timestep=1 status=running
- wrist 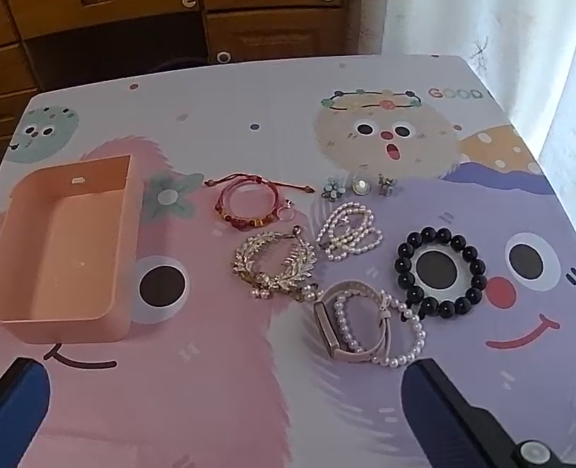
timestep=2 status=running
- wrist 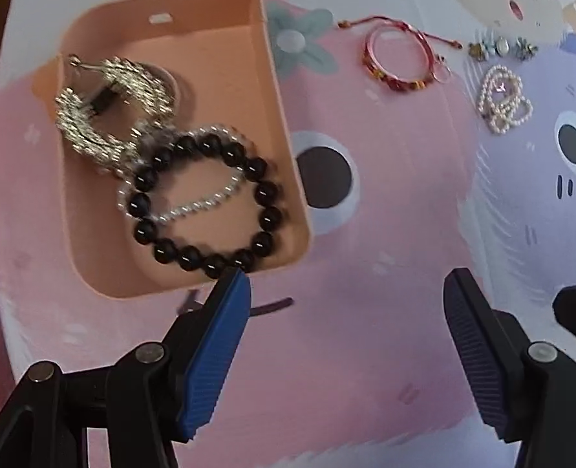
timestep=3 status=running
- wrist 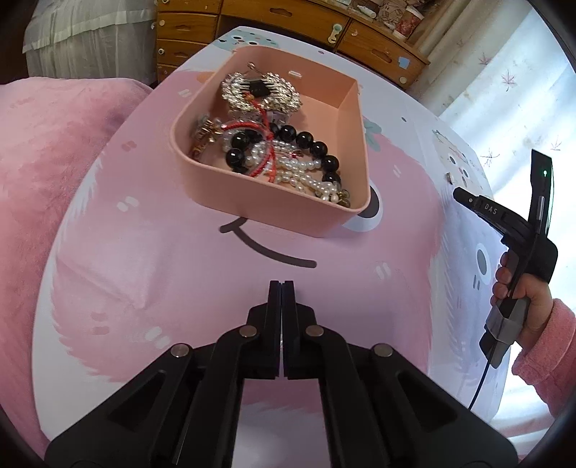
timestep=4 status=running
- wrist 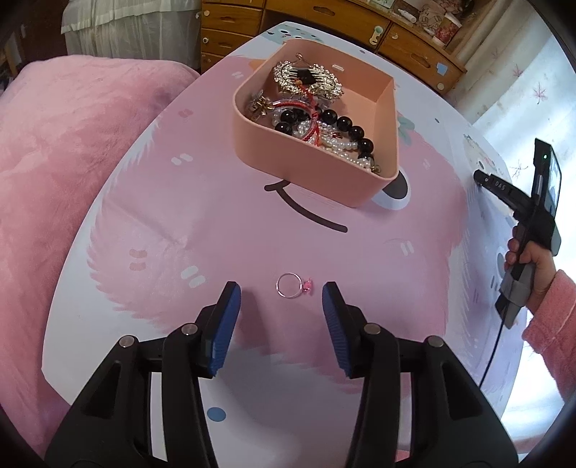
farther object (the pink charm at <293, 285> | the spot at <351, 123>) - the spot at <351, 123>
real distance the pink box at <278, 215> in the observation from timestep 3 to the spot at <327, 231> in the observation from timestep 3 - 1.5 inches
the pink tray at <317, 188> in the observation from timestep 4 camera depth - 6.5 inches
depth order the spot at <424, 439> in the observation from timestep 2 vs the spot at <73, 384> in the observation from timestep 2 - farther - the spot at <424, 439> in the observation from timestep 2
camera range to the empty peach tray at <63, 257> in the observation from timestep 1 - 15.3 inches
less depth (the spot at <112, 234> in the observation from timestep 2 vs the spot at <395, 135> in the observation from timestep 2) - the spot at <112, 234> in the observation from timestep 2
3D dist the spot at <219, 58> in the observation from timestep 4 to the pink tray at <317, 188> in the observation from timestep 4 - 47.0 inches
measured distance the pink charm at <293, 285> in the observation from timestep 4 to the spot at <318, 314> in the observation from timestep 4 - 1.0 inches
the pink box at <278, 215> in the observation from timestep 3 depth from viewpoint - 5.6 inches
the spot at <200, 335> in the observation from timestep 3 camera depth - 4.5 inches
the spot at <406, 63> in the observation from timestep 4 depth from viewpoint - 23.4 inches
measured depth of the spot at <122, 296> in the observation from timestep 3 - 4.2 inches
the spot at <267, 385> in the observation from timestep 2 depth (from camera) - 9.3 inches
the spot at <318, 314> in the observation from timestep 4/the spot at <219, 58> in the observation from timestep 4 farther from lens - the spot at <219, 58> in the observation from timestep 4
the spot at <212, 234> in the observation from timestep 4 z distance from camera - 5.7 inches
